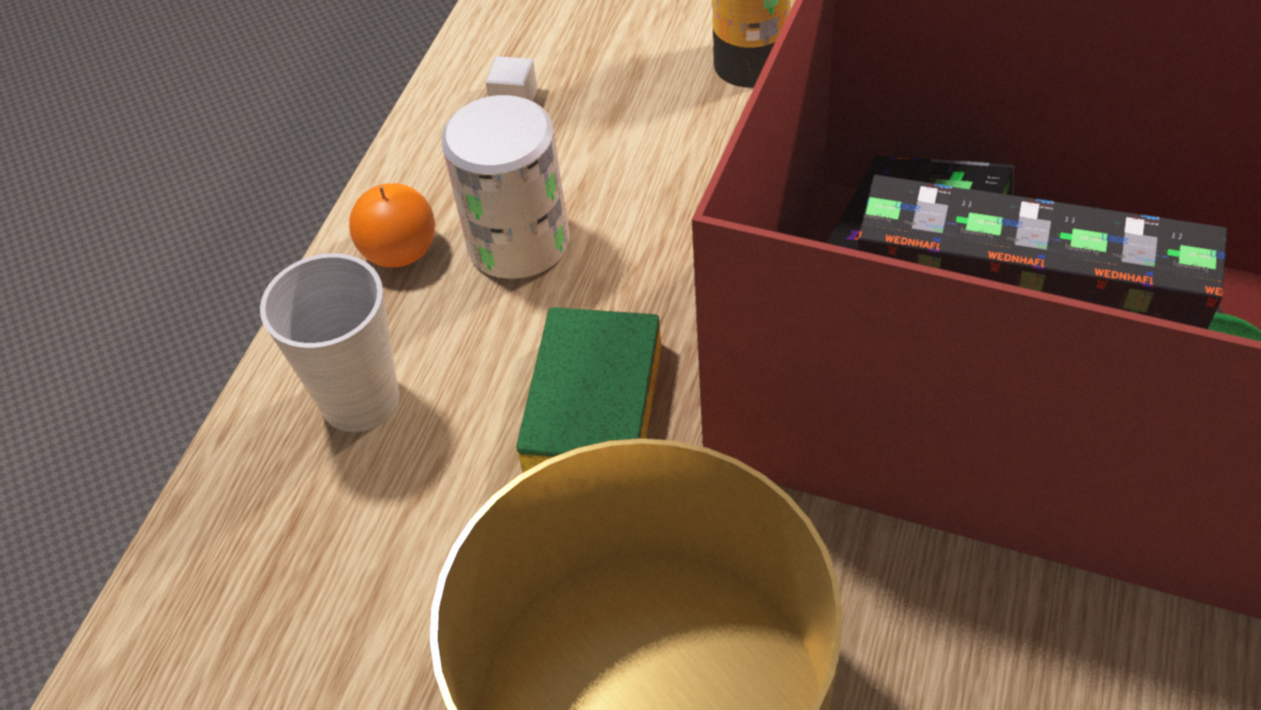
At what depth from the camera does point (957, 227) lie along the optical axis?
2.461 feet

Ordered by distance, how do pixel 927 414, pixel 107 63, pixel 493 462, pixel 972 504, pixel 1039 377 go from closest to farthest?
1. pixel 1039 377
2. pixel 927 414
3. pixel 972 504
4. pixel 493 462
5. pixel 107 63

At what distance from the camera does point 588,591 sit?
785 mm

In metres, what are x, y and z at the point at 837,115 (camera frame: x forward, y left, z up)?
(0.922, -0.142, 0.164)

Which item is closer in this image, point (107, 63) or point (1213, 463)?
point (1213, 463)

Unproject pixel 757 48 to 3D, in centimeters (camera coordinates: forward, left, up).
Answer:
(101.9, -9.7, 23.2)

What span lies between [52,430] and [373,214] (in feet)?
3.992

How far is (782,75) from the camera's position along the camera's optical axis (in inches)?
29.87

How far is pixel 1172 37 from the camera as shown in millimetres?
782

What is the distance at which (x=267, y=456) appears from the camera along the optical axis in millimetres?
865

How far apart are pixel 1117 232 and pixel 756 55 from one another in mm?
371

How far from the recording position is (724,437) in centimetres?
80.4

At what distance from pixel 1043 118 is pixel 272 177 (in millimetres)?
1608

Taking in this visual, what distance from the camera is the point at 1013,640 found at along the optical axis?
2.469ft

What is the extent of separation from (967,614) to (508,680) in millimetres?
263

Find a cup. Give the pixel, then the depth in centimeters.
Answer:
(327, 313), 85.9 centimeters

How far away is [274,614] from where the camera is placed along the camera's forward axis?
795 millimetres

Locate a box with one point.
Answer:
(1051, 248)

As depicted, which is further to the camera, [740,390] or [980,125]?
[980,125]
